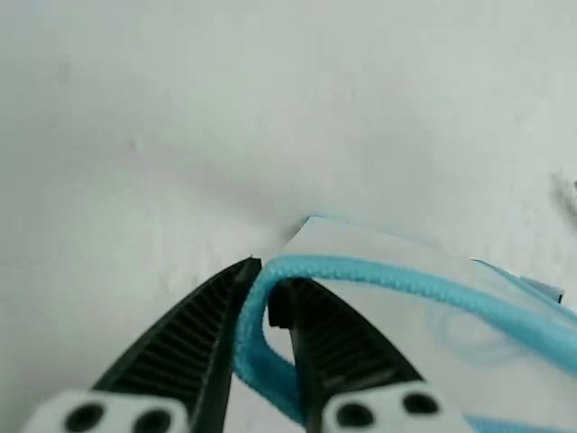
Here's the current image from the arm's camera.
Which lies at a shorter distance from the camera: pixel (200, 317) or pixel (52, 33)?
pixel (200, 317)
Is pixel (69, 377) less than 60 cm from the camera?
yes
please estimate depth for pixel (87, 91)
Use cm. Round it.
about 27 cm
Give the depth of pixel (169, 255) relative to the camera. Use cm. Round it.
about 28 cm
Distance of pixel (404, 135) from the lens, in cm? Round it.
about 28 cm
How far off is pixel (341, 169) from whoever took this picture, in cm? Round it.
about 28 cm
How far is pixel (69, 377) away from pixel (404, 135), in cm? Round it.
about 28 cm
